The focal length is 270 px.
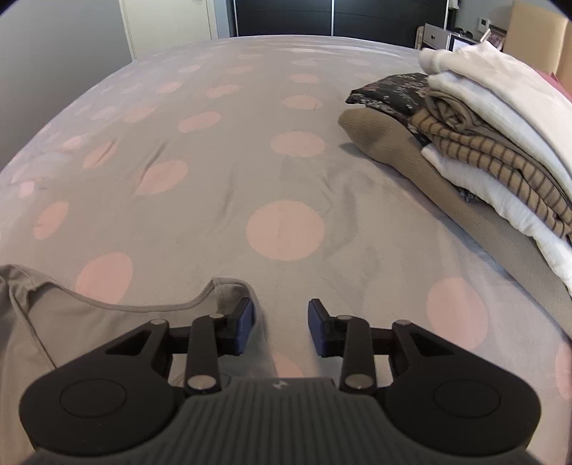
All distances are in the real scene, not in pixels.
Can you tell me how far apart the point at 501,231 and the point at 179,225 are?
0.328 m

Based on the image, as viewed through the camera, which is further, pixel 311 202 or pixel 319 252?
pixel 311 202

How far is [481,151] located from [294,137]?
24.9cm

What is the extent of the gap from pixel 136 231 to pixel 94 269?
6.2cm

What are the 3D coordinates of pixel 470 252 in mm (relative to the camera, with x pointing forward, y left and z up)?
(234, -198, -11)

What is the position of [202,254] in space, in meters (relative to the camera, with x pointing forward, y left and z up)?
(0.238, 0.073, -0.012)

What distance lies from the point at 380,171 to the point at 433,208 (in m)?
0.082

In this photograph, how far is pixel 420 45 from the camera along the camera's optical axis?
132.2cm

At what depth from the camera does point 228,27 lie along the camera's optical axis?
1.586 metres

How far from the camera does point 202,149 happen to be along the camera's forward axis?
0.347 m

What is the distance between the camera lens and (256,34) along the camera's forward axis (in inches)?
65.47

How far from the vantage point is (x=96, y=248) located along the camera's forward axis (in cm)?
24.4

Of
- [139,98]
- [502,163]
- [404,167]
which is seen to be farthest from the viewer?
[139,98]

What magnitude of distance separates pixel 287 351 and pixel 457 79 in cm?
28.6

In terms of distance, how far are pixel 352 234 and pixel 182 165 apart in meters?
0.231

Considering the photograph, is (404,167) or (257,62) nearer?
(404,167)

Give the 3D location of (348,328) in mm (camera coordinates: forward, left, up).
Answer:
(91, -23, -31)

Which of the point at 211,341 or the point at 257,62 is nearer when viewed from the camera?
the point at 211,341

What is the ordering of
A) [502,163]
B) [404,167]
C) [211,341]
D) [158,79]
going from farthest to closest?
[158,79] > [404,167] > [502,163] > [211,341]

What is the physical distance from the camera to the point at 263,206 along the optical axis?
0.905ft

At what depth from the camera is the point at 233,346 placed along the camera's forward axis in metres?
0.092

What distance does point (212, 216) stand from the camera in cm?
26.7

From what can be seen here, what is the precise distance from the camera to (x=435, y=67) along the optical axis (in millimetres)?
194
